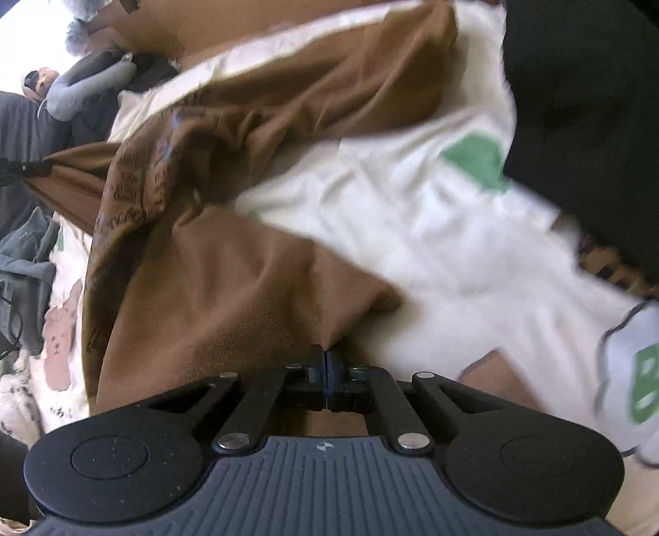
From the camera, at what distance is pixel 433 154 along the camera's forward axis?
0.201 m

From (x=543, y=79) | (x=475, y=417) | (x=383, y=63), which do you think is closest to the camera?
(x=475, y=417)

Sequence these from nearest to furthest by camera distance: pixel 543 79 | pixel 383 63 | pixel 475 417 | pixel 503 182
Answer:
pixel 475 417 < pixel 543 79 < pixel 503 182 < pixel 383 63

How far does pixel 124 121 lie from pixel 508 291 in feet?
2.393

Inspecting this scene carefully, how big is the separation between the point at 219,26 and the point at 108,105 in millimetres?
307

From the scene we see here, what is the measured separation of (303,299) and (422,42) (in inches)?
8.87

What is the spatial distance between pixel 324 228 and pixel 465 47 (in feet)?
0.792

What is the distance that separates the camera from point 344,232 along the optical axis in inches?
8.32

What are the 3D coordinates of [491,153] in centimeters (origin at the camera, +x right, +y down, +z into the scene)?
(11.6, -8.7, 18.2)

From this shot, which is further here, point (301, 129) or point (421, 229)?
point (301, 129)

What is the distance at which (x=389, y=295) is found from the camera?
171 millimetres

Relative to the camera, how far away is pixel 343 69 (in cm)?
23.2

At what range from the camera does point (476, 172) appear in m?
0.183

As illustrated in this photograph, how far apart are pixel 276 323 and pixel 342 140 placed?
0.543ft

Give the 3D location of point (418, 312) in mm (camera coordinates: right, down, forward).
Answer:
(53, 21, 173)

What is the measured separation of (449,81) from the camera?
0.716ft

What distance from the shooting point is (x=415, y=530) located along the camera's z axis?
0.033 m

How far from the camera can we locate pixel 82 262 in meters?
0.402

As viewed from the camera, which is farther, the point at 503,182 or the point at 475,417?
the point at 503,182

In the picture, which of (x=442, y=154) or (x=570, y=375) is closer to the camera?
(x=570, y=375)

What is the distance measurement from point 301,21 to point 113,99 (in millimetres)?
467

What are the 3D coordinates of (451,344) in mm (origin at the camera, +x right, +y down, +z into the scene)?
(69, 38, 158)

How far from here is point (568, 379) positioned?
0.120 meters
